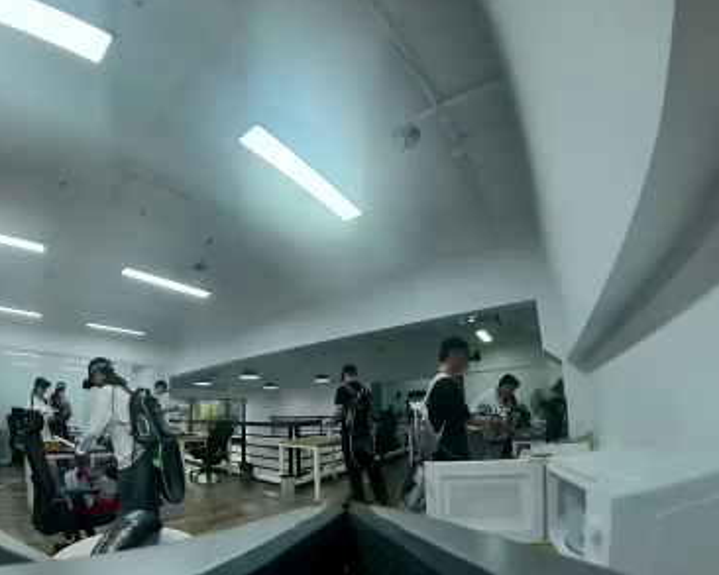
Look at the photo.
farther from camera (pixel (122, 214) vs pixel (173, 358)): pixel (173, 358)
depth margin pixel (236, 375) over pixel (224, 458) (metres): 0.81
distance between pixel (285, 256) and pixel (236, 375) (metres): 2.51
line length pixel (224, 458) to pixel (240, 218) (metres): 3.95
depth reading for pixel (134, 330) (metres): 5.07
